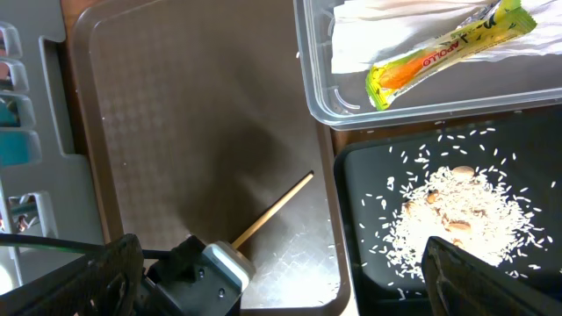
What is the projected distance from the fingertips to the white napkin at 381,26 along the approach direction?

211 mm more.

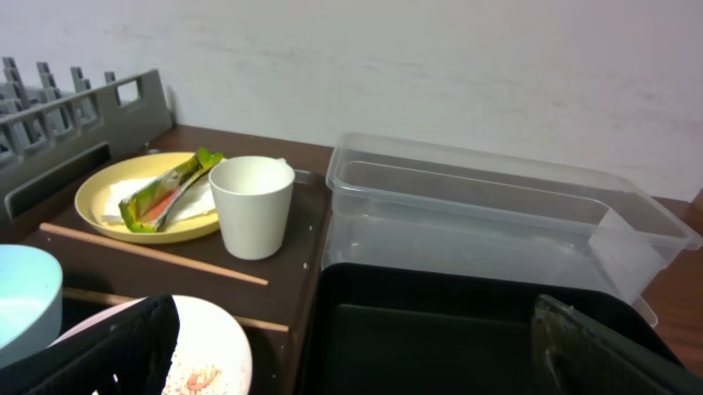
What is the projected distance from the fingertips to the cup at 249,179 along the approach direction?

262 mm more.

